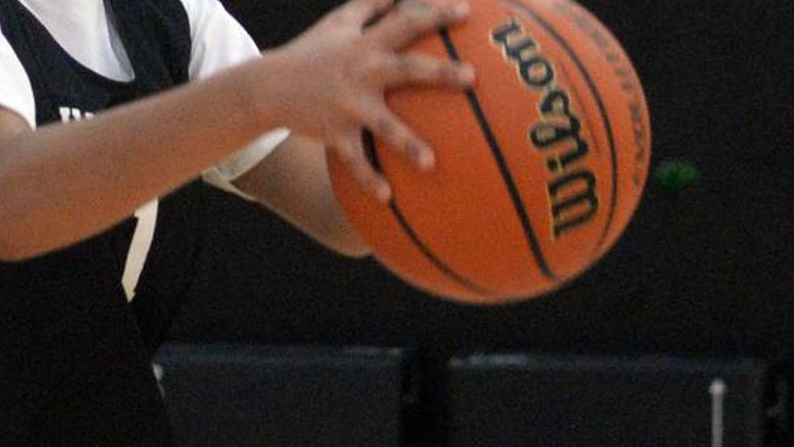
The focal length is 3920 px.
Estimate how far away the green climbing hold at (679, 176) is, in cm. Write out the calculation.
Endpoints: (651, 176), (701, 176)
Actual span ~ 12.4 cm
Apparent span = 701 - 651 = 50 px
Distance = focal length * actual span / apparent span = 3920 * 12.4 / 50 = 972.2 cm
